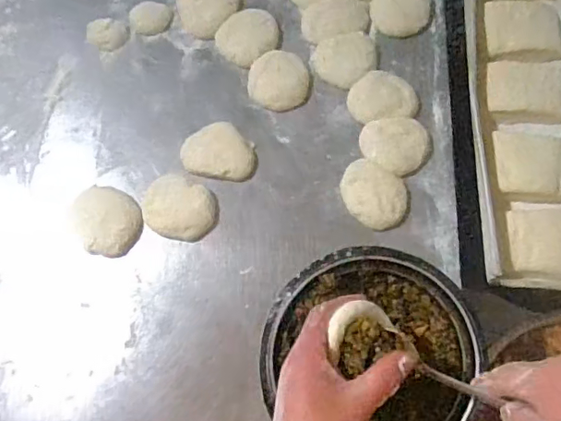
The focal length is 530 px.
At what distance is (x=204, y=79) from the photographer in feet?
2.115

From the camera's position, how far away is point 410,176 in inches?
23.50

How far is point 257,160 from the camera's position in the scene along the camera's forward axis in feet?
1.994

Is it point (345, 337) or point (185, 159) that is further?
point (185, 159)

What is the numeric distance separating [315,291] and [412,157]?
206 millimetres

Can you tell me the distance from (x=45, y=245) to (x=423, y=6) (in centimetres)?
52.3

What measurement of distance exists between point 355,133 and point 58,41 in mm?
372

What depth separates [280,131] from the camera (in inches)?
24.48

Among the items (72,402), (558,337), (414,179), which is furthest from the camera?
(558,337)

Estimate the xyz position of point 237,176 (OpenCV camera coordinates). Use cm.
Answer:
(-4.7, -3.7, 59.5)

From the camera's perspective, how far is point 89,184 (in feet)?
1.965

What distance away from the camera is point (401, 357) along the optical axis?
0.387 meters

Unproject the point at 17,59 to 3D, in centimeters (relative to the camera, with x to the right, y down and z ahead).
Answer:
(-31.2, -17.9, 64.8)

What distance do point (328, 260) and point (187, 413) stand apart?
0.218 metres

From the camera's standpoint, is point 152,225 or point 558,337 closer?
point 152,225

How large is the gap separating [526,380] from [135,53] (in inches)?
21.67

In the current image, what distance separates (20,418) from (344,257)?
1.186 ft

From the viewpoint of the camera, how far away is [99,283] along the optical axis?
0.568 metres

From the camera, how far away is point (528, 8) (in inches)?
23.03

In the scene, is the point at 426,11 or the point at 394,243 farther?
the point at 426,11

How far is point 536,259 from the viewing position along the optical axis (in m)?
0.515

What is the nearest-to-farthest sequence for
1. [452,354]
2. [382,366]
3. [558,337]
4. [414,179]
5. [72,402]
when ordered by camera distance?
[382,366] → [452,354] → [72,402] → [414,179] → [558,337]

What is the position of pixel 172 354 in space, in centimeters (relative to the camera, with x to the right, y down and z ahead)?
(-11.2, 14.8, 55.7)
